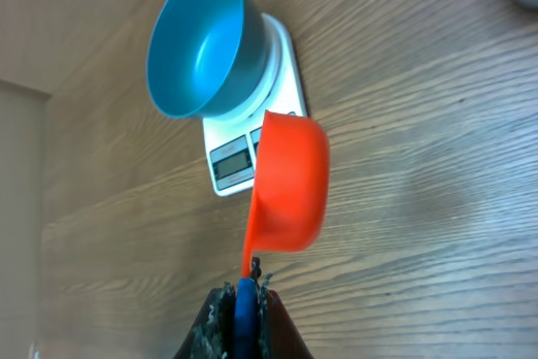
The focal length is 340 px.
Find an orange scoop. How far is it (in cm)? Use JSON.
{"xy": [292, 176], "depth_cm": 12.0}
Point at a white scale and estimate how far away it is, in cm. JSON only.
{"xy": [232, 129], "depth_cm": 42.5}
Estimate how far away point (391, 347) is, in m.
0.299
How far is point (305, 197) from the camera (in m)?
0.119
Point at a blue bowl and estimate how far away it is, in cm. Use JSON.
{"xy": [207, 57], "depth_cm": 44.4}
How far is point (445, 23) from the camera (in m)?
0.296
